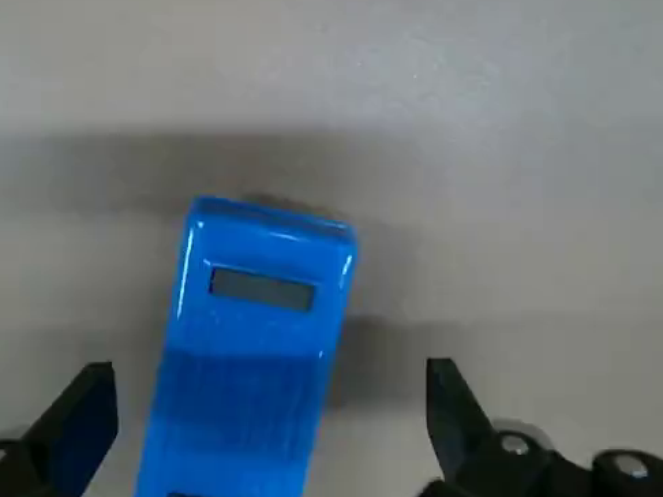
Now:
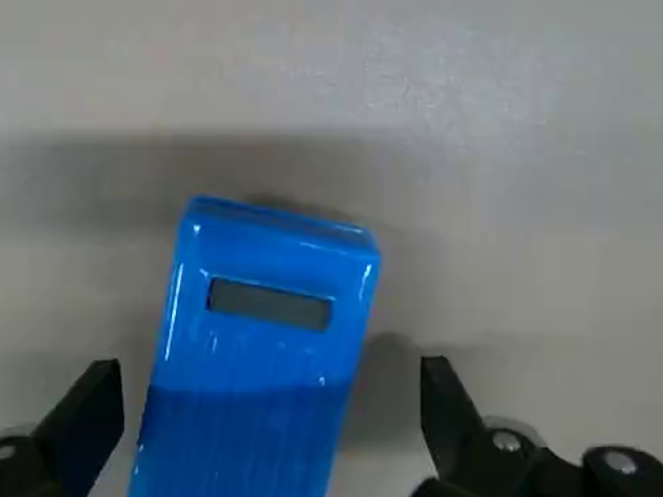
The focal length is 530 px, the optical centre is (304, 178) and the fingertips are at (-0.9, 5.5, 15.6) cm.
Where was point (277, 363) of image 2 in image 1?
[269, 338]
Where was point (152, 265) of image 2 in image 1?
[158, 254]
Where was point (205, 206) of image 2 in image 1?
[207, 205]
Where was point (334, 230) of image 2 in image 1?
[320, 225]
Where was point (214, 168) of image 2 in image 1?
[215, 169]
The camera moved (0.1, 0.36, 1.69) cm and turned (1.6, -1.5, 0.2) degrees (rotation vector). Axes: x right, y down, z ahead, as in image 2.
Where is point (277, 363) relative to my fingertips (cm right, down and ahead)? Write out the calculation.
Same point in image 1: (269, 338)
Lens distortion: small
Without the rotation = (269, 338) rotated by (-1.6, 1.5, -0.2) degrees = (283, 354)
Parallax in y = 354 - 363 = -9 px, too small to triangulate
Depth by eye ≈ 13.1 cm
Right of the camera = (x - centre x) · depth / focal length = (277 - 304) · 13.1 / 530 = -0.7 cm
Down from the camera = (y - centre y) · depth / focal length = (363 - 178) · 13.1 / 530 = 4.6 cm
From the fingertips = (right, down, depth) - fingertips = (-0.7, 4.6, 13.1) - (-0.9, 5.5, 15.6) = (0.2, -0.9, -2.5) cm
Would the fingertips close on that exact spot? maybe
